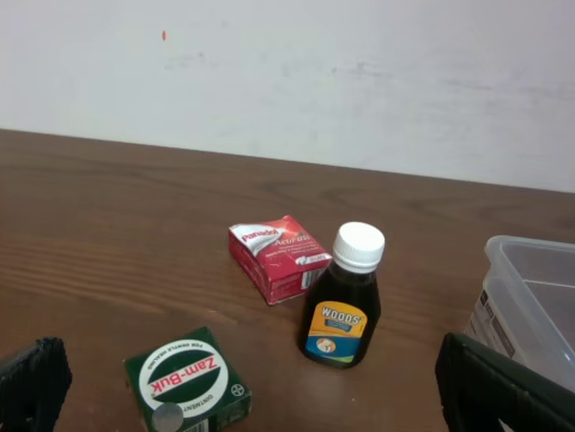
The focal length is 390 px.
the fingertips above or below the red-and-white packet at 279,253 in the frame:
below
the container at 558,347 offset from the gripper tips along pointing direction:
7.3 cm
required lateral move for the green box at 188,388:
left
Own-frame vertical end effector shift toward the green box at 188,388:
down
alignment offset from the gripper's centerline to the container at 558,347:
right: 15.7 cm, down: 7.0 cm
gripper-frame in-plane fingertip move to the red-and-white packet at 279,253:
right: 3.2 cm, down: 11.1 cm
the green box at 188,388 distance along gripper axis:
9.8 cm
